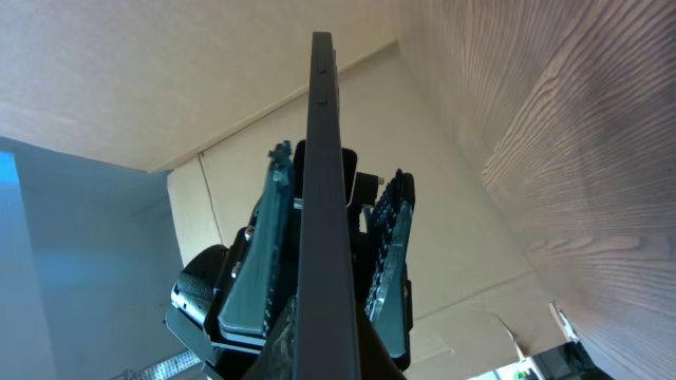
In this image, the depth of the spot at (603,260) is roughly three hundred ninety millimetres.
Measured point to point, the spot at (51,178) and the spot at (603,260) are two thousand four hundred twenty-five millimetres apart.
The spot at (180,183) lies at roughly nine hundred eighty-nine millimetres from the camera.
